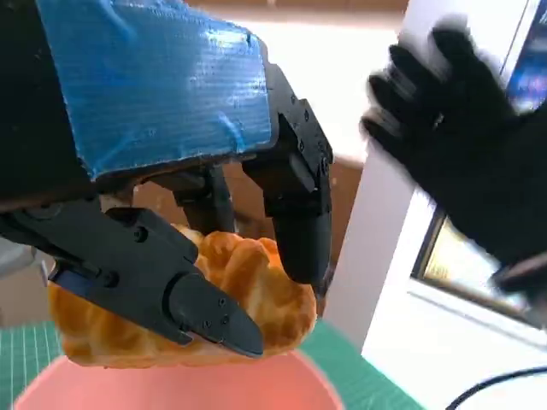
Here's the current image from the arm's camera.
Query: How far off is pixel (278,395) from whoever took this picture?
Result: ~270 millimeters
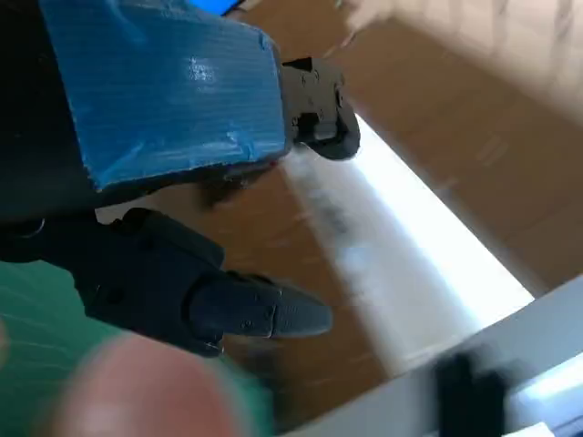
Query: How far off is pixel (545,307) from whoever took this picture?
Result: ~866 millimeters
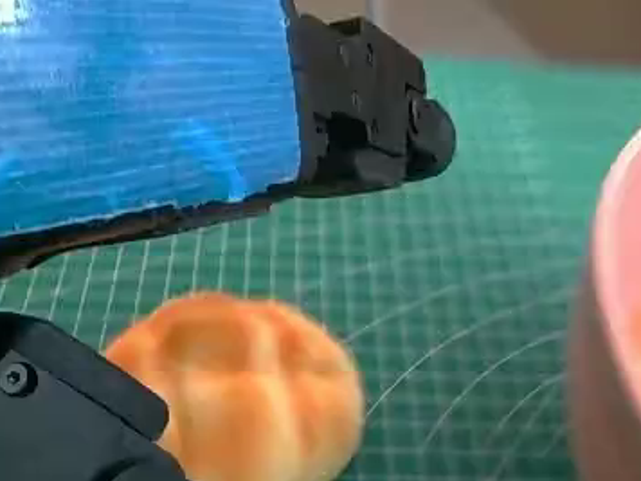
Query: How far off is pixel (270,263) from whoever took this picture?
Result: ~266 millimeters
